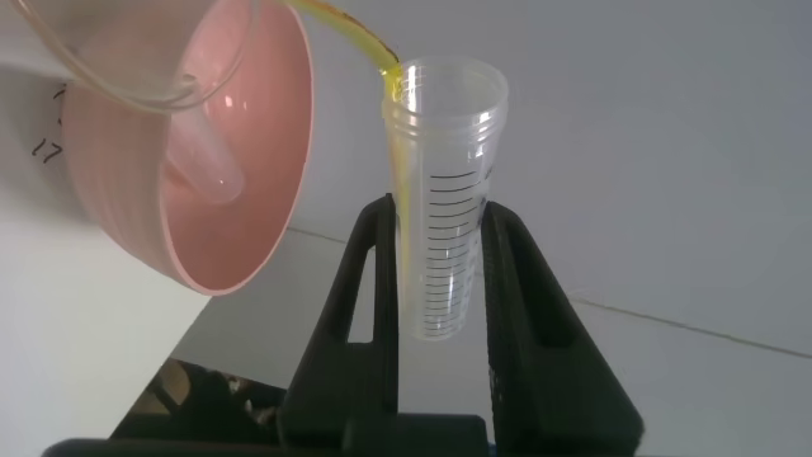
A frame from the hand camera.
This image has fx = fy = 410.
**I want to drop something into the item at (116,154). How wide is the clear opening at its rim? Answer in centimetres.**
13.6 cm.

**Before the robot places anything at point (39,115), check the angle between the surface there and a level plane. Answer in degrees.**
0 deg.

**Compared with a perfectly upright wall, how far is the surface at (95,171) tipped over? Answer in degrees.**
19 deg.

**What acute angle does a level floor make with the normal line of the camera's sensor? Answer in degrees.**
3 deg.

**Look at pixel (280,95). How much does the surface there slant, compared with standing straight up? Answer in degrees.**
24 deg.

